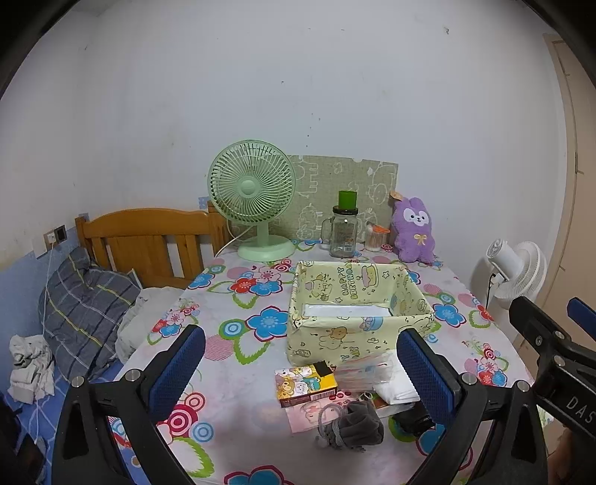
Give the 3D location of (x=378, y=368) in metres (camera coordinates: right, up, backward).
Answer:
(0.081, -0.111, -0.209)

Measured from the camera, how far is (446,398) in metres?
0.06

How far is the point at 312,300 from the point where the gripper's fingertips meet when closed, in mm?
292

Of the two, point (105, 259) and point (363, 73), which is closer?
point (363, 73)

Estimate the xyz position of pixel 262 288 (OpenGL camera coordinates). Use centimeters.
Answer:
(-8.4, -6.2, -49.7)

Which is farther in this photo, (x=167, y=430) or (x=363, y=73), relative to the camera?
(x=363, y=73)

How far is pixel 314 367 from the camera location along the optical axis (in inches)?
10.76

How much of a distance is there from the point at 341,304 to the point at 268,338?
14.8 cm

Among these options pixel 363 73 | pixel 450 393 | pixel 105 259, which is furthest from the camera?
pixel 105 259

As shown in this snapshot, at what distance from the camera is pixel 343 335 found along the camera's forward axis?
0.886ft

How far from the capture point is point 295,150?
66.2 cm

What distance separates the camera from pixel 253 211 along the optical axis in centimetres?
53.2

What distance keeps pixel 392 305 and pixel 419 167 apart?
20.47 inches

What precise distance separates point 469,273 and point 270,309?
86.1 centimetres

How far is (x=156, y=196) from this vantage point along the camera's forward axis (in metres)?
0.74

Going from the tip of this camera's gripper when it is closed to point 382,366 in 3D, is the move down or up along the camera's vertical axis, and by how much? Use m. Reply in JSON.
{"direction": "down", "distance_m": 0.074}

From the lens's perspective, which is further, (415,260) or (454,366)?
(415,260)

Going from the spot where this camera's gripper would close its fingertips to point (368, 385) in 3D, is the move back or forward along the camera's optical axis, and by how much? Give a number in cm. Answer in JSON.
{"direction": "forward", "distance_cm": 7.8}

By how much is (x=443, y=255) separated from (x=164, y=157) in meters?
1.12

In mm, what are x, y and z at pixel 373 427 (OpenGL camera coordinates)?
(71, -162, -172)

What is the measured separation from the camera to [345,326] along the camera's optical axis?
0.856 ft

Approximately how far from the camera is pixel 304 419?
0.22 m

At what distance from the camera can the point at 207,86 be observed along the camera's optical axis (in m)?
0.57

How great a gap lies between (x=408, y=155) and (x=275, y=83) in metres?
0.49

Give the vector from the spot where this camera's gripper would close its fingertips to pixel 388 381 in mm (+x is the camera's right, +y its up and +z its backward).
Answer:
(93, -91, -74)

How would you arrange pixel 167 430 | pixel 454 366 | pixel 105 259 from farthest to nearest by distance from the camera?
pixel 105 259 → pixel 454 366 → pixel 167 430

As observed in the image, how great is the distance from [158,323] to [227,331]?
0.15 meters
